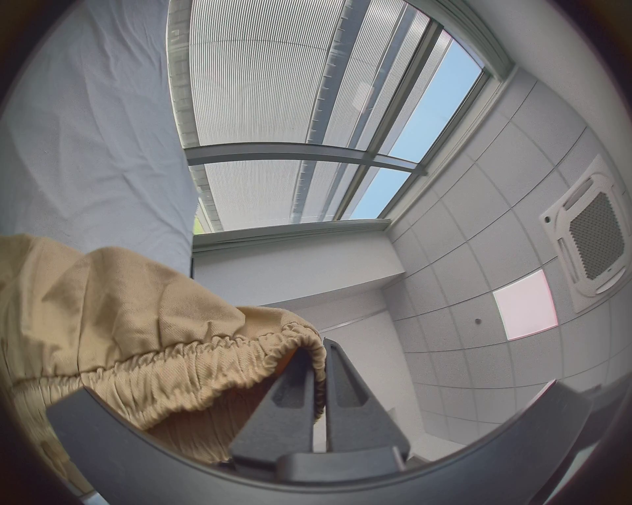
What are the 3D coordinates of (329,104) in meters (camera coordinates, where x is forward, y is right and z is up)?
(1.060, 0.102, 1.150)

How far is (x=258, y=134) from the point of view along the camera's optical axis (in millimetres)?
1153

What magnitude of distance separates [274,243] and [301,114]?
1.447 meters

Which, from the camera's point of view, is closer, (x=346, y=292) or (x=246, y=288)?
(x=246, y=288)

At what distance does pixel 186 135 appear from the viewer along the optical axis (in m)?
0.922

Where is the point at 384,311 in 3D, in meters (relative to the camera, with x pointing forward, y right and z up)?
(2.867, 1.240, -1.075)

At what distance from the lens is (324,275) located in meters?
2.119

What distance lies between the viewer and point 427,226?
2045 mm

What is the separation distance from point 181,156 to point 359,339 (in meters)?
3.100

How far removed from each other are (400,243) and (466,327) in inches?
60.71

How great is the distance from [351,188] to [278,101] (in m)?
1.248

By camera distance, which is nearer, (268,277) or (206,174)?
(206,174)

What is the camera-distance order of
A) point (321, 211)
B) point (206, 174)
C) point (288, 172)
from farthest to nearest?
1. point (321, 211)
2. point (288, 172)
3. point (206, 174)

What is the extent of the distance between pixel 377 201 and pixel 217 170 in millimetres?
2062

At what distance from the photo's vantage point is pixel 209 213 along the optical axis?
5.072 ft

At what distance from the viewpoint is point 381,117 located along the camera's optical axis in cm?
125.2

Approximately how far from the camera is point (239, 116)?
3.173 feet

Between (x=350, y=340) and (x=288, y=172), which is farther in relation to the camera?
(x=350, y=340)

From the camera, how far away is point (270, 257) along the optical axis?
2008 millimetres

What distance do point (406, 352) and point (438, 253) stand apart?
184.9cm

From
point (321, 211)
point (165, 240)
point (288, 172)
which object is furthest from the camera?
point (321, 211)

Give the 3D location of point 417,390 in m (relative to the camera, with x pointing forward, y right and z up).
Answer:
(2.191, 1.780, -2.425)

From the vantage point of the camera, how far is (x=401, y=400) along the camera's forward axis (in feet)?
7.126
